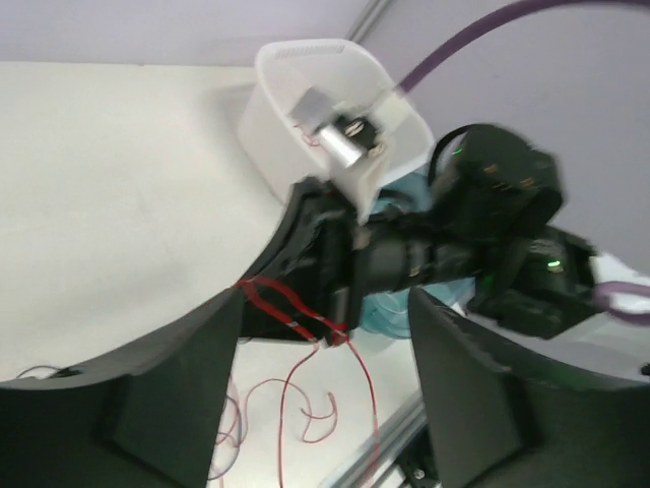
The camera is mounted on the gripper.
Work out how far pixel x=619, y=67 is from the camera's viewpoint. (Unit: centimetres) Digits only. 60.8
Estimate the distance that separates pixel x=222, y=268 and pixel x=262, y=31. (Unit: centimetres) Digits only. 47.1
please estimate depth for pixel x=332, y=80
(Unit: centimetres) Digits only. 82.7
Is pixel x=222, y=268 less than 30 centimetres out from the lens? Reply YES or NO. NO
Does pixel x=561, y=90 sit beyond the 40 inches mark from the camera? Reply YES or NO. NO
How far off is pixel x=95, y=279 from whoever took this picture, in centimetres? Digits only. 48.0
